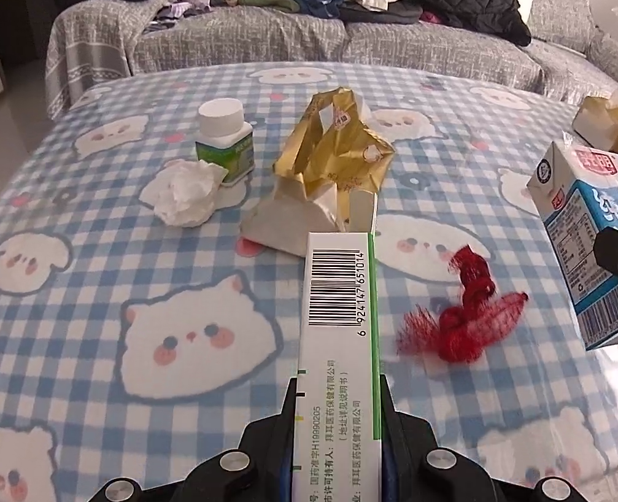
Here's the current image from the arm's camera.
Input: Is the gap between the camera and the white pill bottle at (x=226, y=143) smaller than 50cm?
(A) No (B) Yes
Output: (B)
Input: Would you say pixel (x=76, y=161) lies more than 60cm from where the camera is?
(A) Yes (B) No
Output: (B)
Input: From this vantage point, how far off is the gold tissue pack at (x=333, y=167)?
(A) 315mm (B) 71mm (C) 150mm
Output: (A)
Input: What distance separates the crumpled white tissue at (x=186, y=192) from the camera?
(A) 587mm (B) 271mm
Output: (B)
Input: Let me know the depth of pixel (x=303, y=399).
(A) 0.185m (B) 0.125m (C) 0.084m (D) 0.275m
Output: (C)
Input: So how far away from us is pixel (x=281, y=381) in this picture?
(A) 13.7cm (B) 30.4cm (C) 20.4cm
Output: (C)
